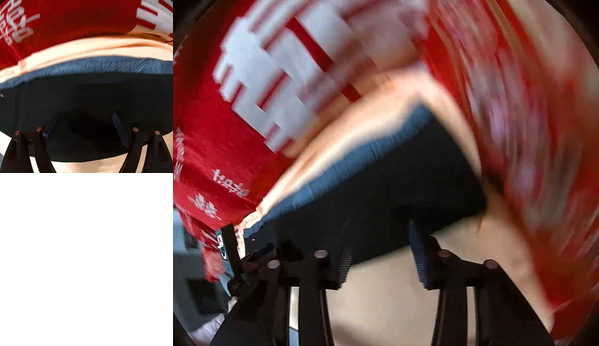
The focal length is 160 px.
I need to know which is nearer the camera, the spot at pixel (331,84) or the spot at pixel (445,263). The spot at pixel (445,263).
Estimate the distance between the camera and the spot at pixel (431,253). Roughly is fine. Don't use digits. Eight centimetres.
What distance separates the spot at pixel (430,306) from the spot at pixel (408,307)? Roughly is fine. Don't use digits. Three centimetres.
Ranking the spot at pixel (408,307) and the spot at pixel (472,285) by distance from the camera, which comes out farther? The spot at pixel (408,307).
